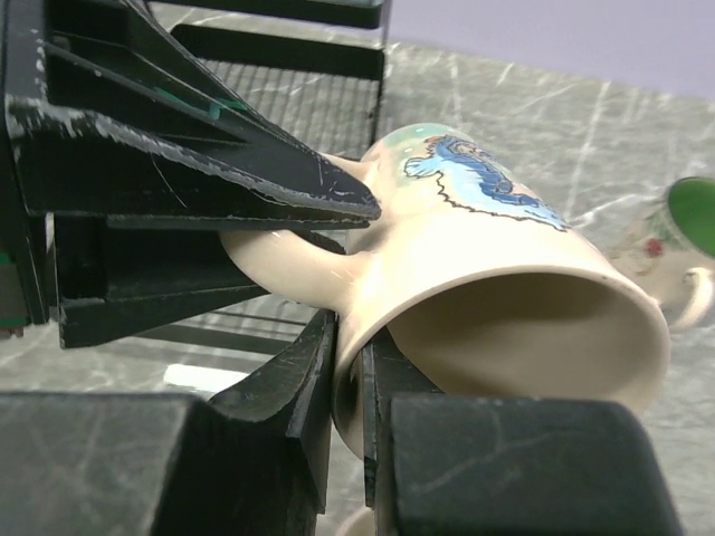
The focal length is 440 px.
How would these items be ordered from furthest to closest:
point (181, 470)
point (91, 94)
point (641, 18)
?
point (641, 18) > point (91, 94) > point (181, 470)

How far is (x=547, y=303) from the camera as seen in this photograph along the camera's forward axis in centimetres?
15.4

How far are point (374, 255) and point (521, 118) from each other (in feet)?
1.900

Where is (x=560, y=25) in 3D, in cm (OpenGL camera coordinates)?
(27.7, 34.4, -62.0)

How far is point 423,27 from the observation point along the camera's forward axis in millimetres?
664

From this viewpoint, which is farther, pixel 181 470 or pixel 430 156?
pixel 430 156

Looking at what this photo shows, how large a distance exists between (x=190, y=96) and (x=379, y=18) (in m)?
0.250

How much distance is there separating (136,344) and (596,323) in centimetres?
42.7

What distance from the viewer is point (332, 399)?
0.098m

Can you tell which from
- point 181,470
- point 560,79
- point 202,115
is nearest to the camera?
point 181,470

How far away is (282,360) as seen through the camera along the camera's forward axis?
98mm

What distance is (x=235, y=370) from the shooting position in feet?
1.408

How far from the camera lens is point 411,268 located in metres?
0.108

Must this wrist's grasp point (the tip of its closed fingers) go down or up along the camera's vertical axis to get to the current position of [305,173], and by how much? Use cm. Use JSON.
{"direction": "up", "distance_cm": 4.3}

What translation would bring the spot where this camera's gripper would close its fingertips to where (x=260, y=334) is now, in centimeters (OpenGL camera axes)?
(-10.2, -5.1, -29.9)

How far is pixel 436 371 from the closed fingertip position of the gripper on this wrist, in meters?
0.041

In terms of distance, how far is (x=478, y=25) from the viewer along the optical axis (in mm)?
644

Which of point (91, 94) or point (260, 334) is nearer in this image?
point (91, 94)

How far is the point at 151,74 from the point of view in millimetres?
115

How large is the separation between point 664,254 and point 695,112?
0.376 metres

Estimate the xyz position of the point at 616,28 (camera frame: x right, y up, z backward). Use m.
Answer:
(0.350, 0.333, -0.608)

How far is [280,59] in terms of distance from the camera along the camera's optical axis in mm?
601

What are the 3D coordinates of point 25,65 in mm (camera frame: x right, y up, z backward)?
(-59, 35, -75)

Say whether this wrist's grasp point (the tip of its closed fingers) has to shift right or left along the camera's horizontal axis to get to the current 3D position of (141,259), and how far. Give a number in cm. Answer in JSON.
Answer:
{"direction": "left", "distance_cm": 5.4}

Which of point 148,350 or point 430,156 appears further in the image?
point 148,350

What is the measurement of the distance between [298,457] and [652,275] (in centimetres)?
49.7

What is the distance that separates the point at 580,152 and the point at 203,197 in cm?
61.7
